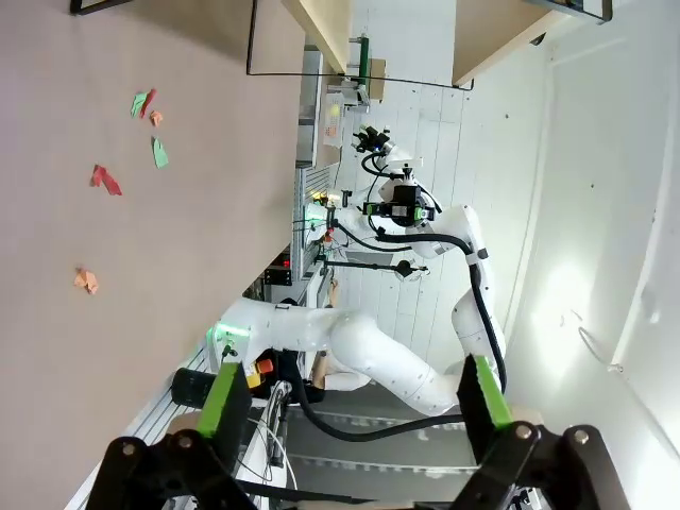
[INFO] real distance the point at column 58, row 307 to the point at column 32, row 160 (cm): 10.5
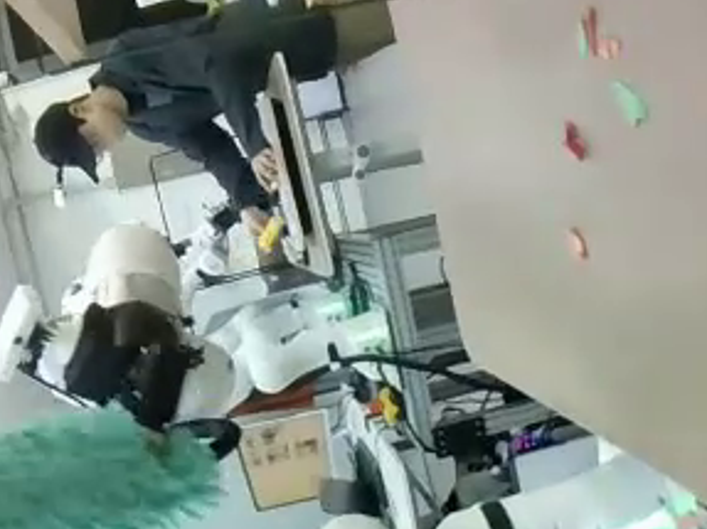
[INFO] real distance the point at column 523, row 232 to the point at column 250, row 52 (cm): 187.7
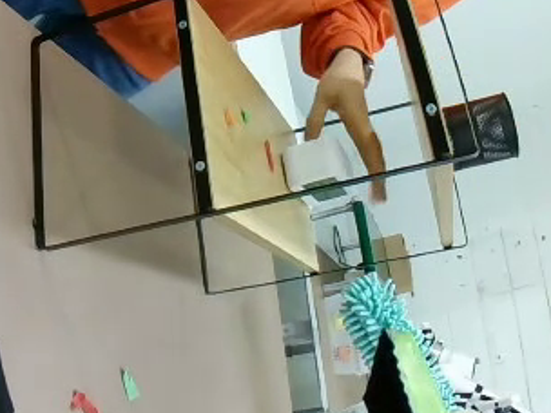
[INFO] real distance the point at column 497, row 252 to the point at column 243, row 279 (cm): 323.3
